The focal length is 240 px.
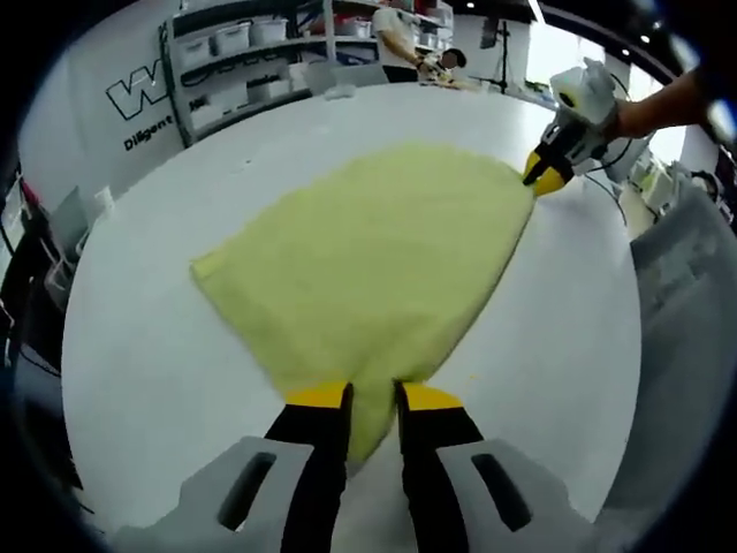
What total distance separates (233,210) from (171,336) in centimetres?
16.9

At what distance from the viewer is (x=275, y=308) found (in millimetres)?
153

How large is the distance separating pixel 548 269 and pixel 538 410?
0.122 meters

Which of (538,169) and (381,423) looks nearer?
(381,423)

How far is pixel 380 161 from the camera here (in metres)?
0.296

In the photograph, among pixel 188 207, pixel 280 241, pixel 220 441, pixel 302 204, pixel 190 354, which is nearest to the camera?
pixel 220 441

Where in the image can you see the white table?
[150, 346]

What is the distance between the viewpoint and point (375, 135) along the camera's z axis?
389mm

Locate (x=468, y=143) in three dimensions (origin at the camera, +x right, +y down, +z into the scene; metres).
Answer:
(0.168, -0.233, 0.365)

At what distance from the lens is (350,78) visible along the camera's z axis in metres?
1.064

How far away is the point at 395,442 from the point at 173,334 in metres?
0.183

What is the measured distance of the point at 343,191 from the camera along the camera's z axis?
0.247m

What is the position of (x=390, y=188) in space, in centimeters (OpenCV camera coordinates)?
(1.9, -9.1, 24.6)

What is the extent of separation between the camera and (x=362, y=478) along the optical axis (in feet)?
0.298

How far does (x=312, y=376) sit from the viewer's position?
0.403 feet

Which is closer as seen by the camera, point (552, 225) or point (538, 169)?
point (552, 225)

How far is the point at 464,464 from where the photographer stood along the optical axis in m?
0.050

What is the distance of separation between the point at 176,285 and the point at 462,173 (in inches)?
13.39
